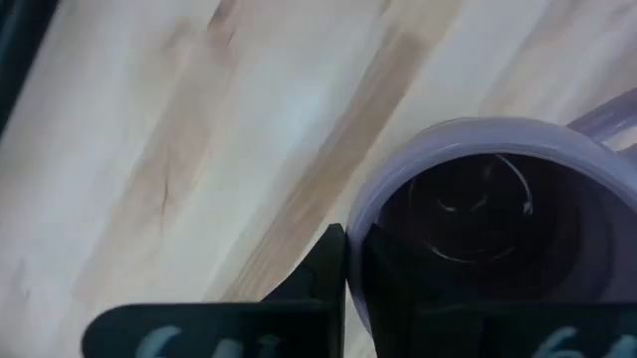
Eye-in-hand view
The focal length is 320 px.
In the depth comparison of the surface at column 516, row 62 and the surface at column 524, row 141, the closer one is the surface at column 524, row 141.
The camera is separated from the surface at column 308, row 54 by 20 cm.
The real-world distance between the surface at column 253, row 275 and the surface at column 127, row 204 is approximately 10 cm.
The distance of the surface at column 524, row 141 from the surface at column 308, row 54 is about 15 cm.
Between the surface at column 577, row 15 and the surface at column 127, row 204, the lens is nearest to the surface at column 577, row 15.
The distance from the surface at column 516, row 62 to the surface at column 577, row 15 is 4 cm.
